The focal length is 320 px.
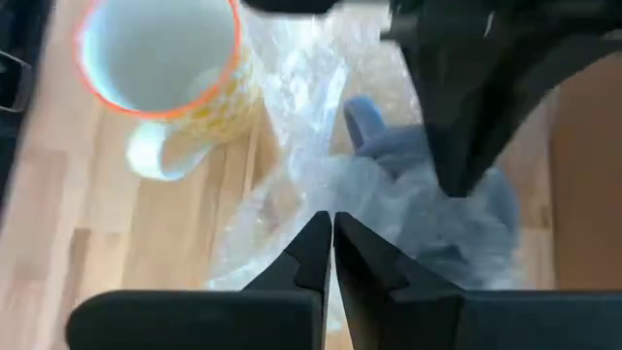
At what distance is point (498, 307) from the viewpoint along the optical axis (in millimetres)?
36

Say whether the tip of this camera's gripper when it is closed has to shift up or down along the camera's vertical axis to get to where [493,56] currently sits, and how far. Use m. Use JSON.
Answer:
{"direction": "up", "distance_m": 0.058}

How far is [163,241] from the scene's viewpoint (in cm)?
22.0

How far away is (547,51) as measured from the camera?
100 mm

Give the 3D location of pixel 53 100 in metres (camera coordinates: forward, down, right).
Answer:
(0.232, -0.056, -0.192)

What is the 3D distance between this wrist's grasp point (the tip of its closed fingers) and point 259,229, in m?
0.121

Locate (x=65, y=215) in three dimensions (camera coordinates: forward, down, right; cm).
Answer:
(22.4, 2.8, -17.7)

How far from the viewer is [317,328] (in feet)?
0.124

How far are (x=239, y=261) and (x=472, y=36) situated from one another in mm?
187

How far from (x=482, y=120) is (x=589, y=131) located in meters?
0.154

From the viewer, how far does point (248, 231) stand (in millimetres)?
219

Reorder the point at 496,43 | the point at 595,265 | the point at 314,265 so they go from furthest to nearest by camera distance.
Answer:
1. the point at 595,265
2. the point at 496,43
3. the point at 314,265

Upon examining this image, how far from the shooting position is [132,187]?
22.4cm

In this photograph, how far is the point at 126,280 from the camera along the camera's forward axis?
0.719ft

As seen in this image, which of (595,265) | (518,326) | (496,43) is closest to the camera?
(518,326)

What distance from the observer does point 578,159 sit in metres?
0.213

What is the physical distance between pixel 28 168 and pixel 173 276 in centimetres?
13.5

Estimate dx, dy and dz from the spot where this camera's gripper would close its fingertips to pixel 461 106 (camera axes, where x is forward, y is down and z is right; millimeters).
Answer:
(9, -45, 46)

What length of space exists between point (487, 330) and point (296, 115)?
0.657 feet

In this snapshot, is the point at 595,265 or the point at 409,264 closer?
the point at 409,264

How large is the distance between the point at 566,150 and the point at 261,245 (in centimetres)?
22.1

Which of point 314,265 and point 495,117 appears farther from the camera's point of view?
point 495,117

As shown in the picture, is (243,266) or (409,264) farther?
(243,266)

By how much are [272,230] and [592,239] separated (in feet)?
0.692

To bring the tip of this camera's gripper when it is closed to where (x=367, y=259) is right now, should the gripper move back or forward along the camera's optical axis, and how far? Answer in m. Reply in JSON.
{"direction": "back", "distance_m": 0.038}

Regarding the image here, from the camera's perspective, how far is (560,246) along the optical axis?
0.211m

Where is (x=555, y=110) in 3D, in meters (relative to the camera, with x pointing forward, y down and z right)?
(0.220, -0.047, 0.172)
